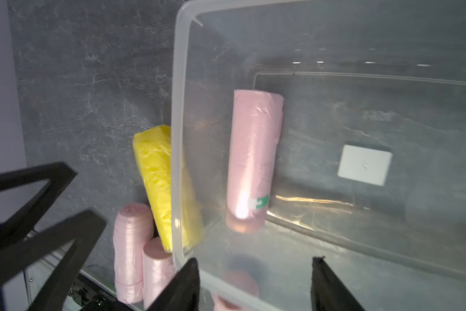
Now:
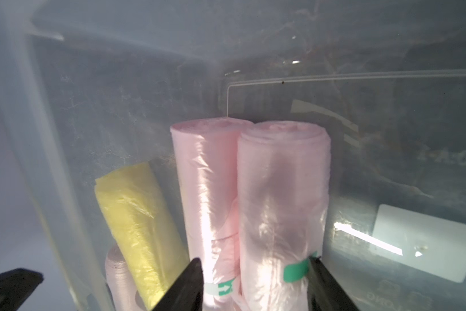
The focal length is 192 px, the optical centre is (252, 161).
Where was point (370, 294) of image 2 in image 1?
[338, 205]
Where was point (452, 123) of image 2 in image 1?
[376, 96]
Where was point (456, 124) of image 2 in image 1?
[378, 97]
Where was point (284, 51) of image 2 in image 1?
[292, 55]
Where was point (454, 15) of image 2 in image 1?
[375, 46]
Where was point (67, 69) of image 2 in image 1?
[97, 49]
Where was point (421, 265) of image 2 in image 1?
[364, 179]
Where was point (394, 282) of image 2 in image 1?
[351, 193]
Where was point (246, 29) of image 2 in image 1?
[272, 39]
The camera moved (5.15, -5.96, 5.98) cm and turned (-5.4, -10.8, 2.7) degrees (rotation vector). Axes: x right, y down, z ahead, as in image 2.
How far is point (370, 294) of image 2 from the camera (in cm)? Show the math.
In image 1: (338, 205)
Lens distortion: small, but non-square pixels can throw off triangulation
Depth by eye ≈ 12.2 cm
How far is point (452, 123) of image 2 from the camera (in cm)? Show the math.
In image 1: (376, 96)
Lens distortion: small
With the camera's turn undone = (376, 96) rotated by (5.4, 10.8, -2.7) degrees = (438, 54)
Shift in y = 54 - 123 = -69 px
Pixels from centre = 54 - 161 = -107 px
Depth = (focal length * move down - pixels from centre * move ahead) / shift = (192 * (-5.96) - (-107) * 5.98) / (-69) = (-1144.32 - (-639.86)) / (-69) = -504.46 / (-69) = 7.3 cm
